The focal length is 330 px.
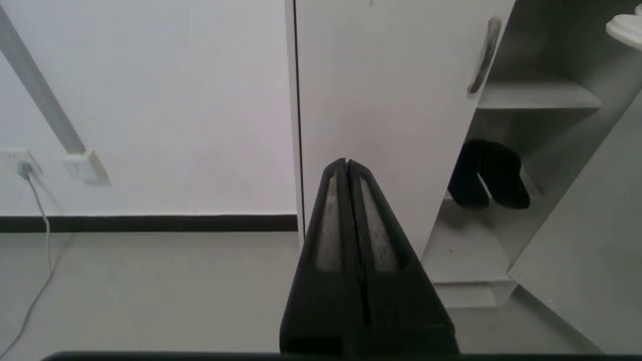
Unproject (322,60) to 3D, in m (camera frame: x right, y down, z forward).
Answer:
(0.004, -0.136, 0.359)

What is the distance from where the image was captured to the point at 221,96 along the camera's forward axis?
68.1 cm

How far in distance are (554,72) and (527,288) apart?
432 millimetres

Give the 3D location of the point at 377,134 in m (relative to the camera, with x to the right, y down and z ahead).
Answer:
(0.077, -0.066, 0.434)

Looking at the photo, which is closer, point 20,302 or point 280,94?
point 280,94

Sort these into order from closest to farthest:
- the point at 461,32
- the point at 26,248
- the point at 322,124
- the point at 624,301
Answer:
the point at 461,32 → the point at 322,124 → the point at 624,301 → the point at 26,248

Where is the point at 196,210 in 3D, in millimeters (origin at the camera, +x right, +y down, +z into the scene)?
(-339, 68, 910)

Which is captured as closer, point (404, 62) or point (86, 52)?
point (404, 62)

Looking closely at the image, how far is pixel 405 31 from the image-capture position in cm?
34.6

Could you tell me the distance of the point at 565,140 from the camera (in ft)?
1.869

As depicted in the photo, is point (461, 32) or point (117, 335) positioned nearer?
point (461, 32)

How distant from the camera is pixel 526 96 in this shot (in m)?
0.489

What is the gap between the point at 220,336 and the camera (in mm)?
755

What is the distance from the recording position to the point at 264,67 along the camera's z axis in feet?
2.101

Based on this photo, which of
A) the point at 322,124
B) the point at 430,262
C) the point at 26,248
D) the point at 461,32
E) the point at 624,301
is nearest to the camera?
the point at 461,32

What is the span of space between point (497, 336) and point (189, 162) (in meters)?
0.840

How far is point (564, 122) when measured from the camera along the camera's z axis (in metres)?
0.572

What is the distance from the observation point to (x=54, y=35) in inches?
23.45

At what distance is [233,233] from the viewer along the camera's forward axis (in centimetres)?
96.1

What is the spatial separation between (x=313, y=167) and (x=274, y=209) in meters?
0.473

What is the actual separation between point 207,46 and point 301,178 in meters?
0.340

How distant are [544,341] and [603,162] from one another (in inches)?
19.42

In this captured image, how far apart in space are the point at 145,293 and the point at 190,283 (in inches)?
4.27
